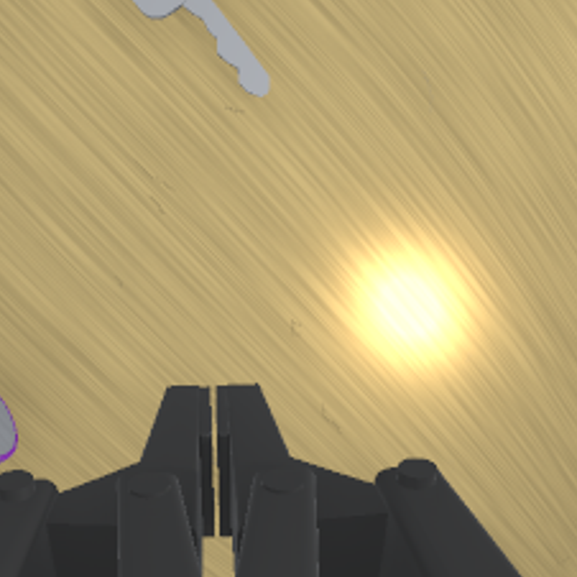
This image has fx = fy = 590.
When the spot at 511,542 and the spot at 123,351 are compared by camera distance, the farther is the spot at 511,542.
Looking at the spot at 351,460 and the spot at 82,95, what sits nearer the lens is the spot at 82,95.
Measured from the camera, the spot at 24,121 is 5.0 in away.
The spot at 389,412 appears at a camera distance of 6.3 in.
From the viewpoint of this photo, the spot at 517,24 is 5.4 in away.
